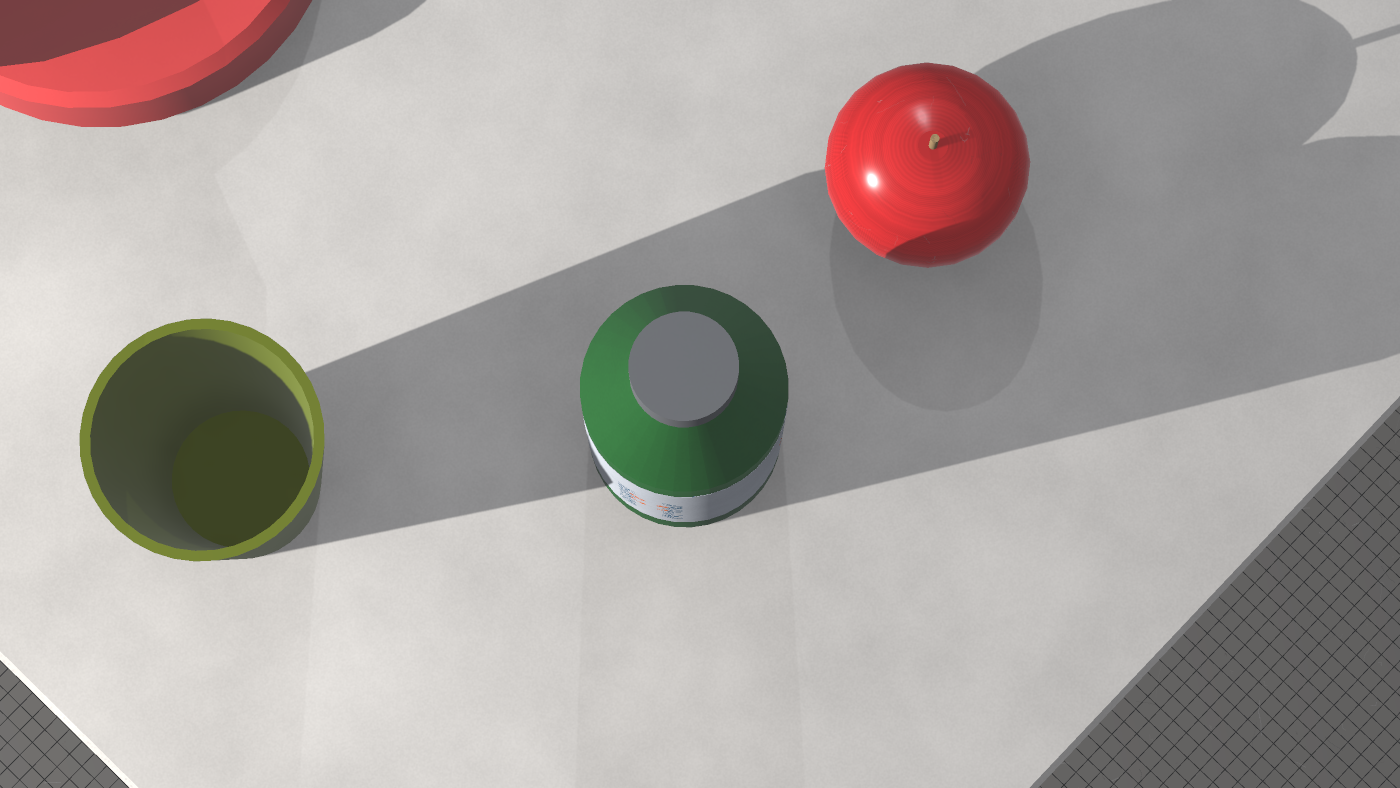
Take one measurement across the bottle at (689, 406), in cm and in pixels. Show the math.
True size ≈ 5.7 cm
Edge pixels: (582, 406), (786, 406)
Size in the image = 786 − 582 = 204 px
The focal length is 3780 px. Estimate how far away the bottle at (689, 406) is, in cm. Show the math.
Distance from the camera = focal length × true size / size in the image = 3780 × 5.7 / 204 = 105.6 cm
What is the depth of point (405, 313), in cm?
115.9
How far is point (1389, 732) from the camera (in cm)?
202.5
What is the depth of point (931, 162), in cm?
110.8
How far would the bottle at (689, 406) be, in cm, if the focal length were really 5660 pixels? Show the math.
Distance from the camera = focal length × true size / size in the image = 5660 × 5.7 / 204 = 158.1 cm
